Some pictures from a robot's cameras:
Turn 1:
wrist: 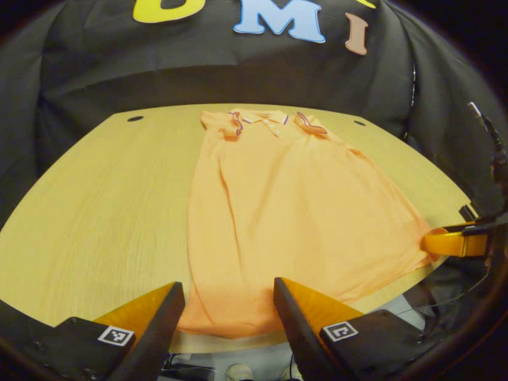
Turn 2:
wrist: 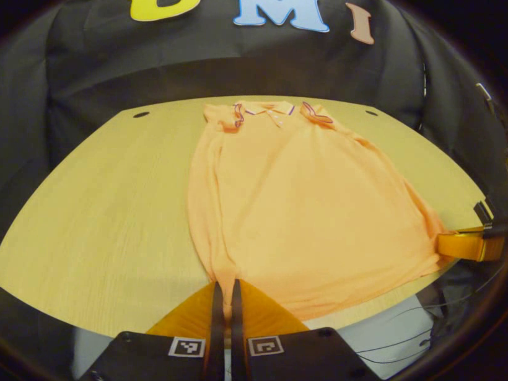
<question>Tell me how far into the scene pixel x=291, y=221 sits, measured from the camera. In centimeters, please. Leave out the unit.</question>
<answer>21.0</answer>
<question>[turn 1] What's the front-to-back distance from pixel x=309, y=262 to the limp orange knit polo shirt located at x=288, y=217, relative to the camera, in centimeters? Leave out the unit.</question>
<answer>4.8</answer>
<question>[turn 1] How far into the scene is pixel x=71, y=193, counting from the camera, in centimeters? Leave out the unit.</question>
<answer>21.6</answer>
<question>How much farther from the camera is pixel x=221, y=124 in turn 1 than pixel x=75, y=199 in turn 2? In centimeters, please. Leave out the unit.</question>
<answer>25.3</answer>
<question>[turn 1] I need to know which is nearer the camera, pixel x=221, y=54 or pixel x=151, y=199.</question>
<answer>pixel x=151, y=199</answer>
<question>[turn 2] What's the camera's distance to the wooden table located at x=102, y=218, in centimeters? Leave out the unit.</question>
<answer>19.4</answer>
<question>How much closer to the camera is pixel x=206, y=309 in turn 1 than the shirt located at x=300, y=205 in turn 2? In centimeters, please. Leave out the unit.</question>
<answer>9.9</answer>
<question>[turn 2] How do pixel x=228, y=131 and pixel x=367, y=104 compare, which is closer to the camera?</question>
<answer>pixel x=228, y=131</answer>
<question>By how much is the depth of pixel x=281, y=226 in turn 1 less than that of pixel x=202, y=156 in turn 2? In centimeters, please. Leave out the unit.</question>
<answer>8.1</answer>
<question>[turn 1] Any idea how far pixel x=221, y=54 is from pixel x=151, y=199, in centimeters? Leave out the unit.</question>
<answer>70.6</answer>
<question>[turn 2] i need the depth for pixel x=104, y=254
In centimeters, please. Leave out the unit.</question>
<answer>15.5</answer>
